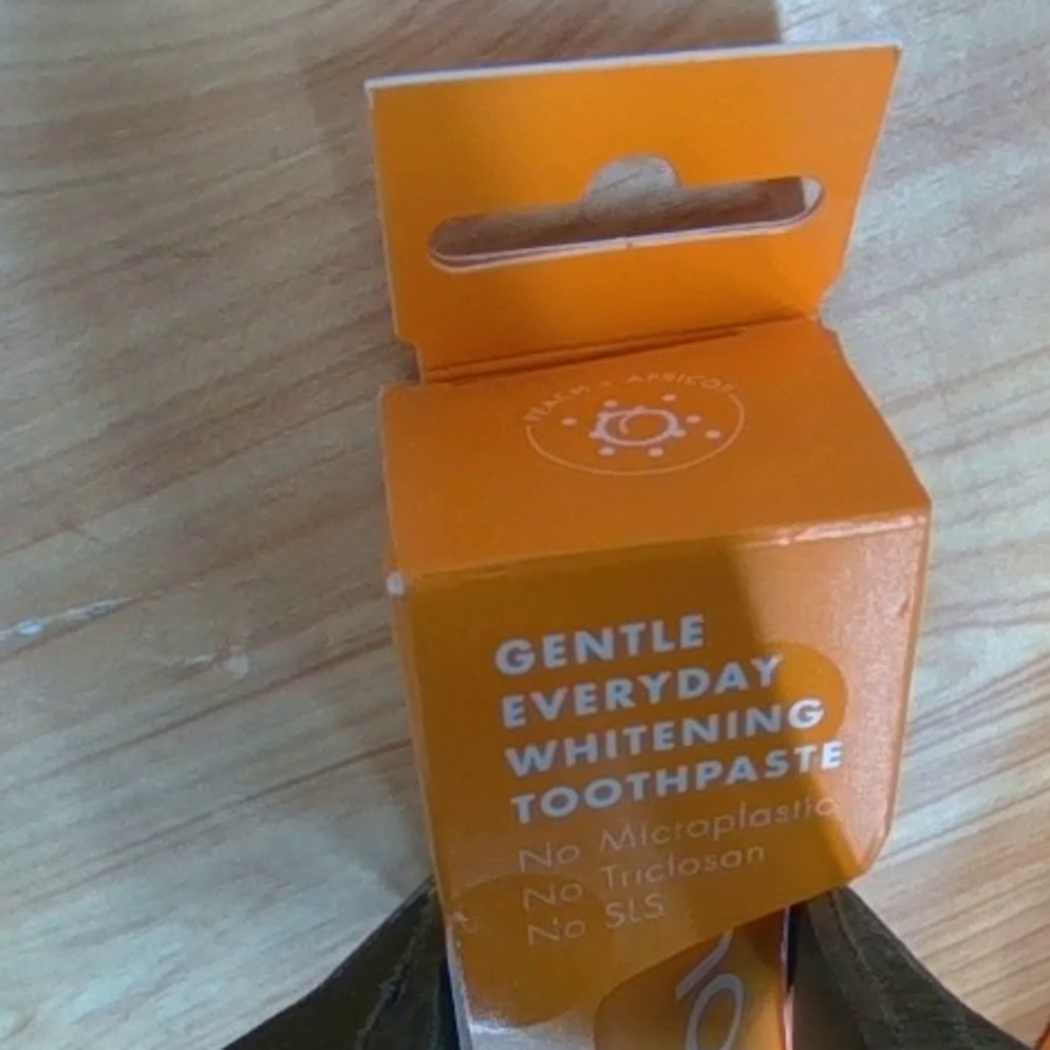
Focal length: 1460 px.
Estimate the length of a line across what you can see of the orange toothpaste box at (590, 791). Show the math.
Real size ≈ 3.6 cm
Endpoints: (425, 798), (897, 780)
Size in the image = √((897 - 425)² + (798 - 780)²) = 472 px
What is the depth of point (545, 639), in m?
0.10
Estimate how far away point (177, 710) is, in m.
0.13
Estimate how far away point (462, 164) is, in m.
0.10
